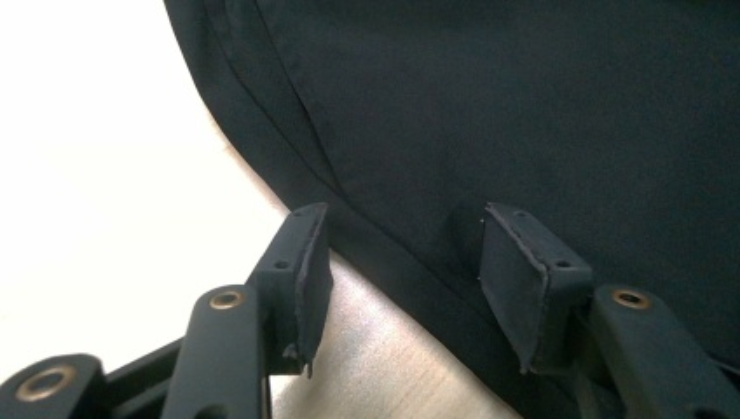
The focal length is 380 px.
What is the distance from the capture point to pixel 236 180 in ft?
0.463

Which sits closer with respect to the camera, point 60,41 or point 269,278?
point 269,278

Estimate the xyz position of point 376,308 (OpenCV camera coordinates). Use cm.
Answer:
(0.2, 3.3, 12.6)

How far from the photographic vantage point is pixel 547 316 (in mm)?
75

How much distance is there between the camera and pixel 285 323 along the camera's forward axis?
76 millimetres

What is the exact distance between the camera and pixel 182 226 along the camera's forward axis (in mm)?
138

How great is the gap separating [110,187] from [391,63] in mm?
131

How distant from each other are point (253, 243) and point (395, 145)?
0.073 m

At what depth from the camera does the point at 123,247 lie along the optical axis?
0.437 feet

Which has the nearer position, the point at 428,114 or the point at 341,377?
the point at 341,377

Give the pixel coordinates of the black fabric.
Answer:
(524, 105)

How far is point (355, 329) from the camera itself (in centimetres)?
12.5

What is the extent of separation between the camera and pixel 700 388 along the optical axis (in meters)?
0.051

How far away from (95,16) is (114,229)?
10.8cm

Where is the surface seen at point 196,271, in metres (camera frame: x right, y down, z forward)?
(-0.061, 0.022, 0.132)

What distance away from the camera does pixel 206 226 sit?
0.139 metres

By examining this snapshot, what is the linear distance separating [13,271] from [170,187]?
5.5cm

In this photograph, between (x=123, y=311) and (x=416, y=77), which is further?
(x=416, y=77)
